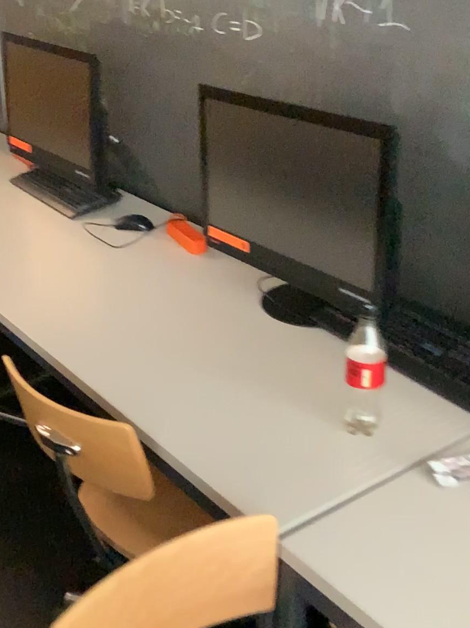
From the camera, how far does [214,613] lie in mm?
1267

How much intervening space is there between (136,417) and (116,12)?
1481 mm

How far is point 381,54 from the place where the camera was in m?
1.79

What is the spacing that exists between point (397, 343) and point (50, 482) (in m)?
1.24

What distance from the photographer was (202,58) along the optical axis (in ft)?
7.48

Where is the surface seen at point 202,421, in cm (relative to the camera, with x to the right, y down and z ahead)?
(-6, 19, 154)

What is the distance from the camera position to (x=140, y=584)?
1.13m

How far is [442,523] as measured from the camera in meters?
1.29

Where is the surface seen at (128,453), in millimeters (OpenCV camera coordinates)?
(-189, 247, 1543)

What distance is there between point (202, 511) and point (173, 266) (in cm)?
71

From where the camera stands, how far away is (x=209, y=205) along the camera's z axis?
2049 millimetres

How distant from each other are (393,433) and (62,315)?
31.1 inches

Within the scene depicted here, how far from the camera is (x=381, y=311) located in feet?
5.99

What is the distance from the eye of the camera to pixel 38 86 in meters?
2.64

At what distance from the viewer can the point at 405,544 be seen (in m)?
1.25

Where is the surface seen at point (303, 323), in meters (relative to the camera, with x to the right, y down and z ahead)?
(0.15, 0.02, 1.87)
